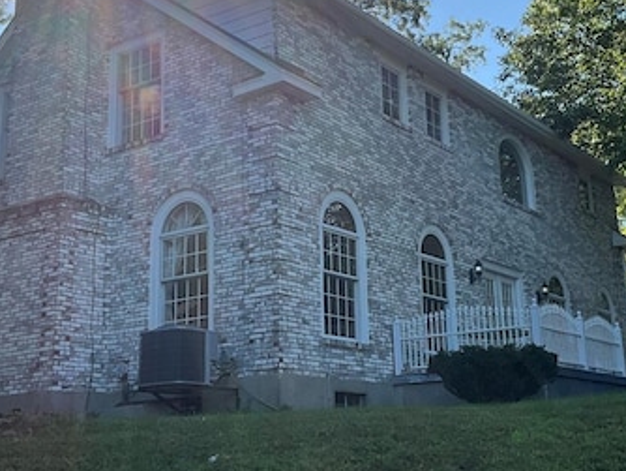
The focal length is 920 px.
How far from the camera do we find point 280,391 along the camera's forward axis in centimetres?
1171

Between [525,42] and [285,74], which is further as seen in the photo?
[525,42]

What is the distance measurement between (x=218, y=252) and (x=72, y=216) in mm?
2391

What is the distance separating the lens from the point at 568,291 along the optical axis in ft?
65.3

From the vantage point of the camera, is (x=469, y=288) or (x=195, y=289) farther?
(x=469, y=288)

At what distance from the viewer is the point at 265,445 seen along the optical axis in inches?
325

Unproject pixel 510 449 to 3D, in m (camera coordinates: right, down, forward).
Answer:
(1.65, 1.78, 7.76)

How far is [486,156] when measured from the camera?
17.8 meters

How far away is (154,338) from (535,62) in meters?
13.7

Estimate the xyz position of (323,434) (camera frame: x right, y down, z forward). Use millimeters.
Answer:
(98, 1797, 8504)

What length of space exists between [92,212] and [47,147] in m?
1.32

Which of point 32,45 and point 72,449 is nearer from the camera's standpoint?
point 72,449

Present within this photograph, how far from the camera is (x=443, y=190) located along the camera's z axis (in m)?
16.1

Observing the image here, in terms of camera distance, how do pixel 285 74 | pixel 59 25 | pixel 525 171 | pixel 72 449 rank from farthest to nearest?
pixel 525 171 → pixel 59 25 → pixel 285 74 → pixel 72 449

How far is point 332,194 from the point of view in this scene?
13378mm

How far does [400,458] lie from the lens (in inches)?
299

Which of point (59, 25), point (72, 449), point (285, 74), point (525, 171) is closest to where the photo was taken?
point (72, 449)

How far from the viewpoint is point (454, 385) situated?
12.6 metres

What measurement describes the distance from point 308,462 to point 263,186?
552cm

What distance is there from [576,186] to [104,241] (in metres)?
12.1

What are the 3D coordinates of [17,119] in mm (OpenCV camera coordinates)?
(-4718, -1869, 14933)

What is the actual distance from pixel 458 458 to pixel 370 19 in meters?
8.42

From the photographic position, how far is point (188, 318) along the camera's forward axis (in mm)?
13121
